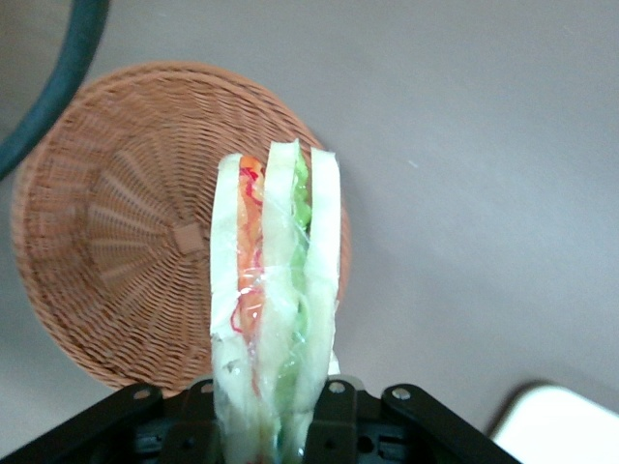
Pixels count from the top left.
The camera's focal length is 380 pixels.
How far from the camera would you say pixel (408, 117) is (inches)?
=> Maybe 13.0in.
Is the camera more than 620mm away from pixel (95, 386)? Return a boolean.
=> false
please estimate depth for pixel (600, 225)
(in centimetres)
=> 32.6cm.
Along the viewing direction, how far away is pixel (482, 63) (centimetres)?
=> I'd say 31.8cm.
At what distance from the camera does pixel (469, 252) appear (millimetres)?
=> Around 341mm.
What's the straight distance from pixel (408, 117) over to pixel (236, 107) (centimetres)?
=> About 14.9cm.
